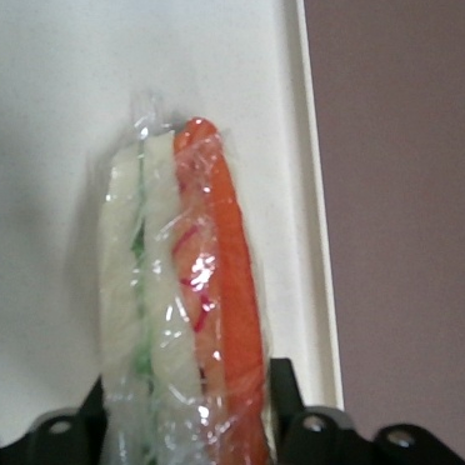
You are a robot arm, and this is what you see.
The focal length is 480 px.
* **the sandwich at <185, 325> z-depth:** 13 centimetres.
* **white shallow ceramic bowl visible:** False.
